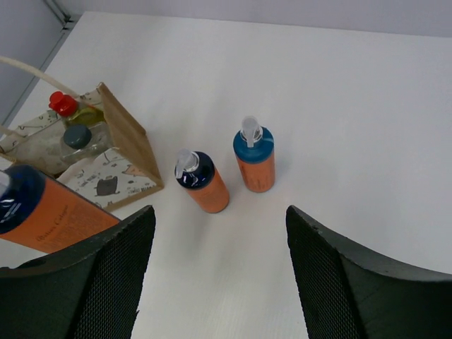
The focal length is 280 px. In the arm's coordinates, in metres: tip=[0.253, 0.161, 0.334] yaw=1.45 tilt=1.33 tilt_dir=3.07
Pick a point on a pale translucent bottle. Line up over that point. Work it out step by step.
Pale translucent bottle: pixel (82, 141)
Going straight down, the gripper lands at: (256, 273)
Gap right in the picture ≈ -0.218 m
Gap up in the picture ≈ 0.154 m
Picture right, in the arm's axes = (cos(yaw), sin(yaw)) = (cos(1.45), sin(1.45)) = (0.121, 0.993)
Picture up, in the arm's axes = (-sin(yaw), cos(yaw)) = (-0.993, 0.121)
Move = gap right × picture right + gap up × picture up = -0.218 × (0.121, 0.993) + 0.154 × (-0.993, 0.121) = (-0.179, -0.198) m
New position = tip + move = (0.253, 0.161) + (-0.179, -0.198) = (0.074, -0.037) m
Distance to move = √((-0.179)² + (-0.198)²) = 0.267 m
Lined up to begin with (within 0.02 m)? 0.267 ≥ 0.02, so no
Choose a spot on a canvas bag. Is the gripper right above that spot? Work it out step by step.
Canvas bag: pixel (123, 176)
Going straight down, the gripper lands at: (256, 273)
Gap right in the picture ≈ -0.211 m
Gap up in the picture ≈ 0.149 m
Picture right, in the arm's axes = (cos(yaw), sin(yaw)) = (cos(1.45), sin(1.45)) = (0.121, 0.993)
Picture up, in the arm's axes = (-sin(yaw), cos(yaw)) = (-0.993, 0.121)
Move = gap right × picture right + gap up × picture up = -0.211 × (0.121, 0.993) + 0.149 × (-0.993, 0.121) = (-0.173, -0.191) m
New position = tip + move = (0.253, 0.161) + (-0.173, -0.191) = (0.080, -0.030) m
Distance to move = √((-0.173)² + (-0.191)²) = 0.258 m
Lined up (within 0.02 m)? 0.258 ≥ 0.02, so no
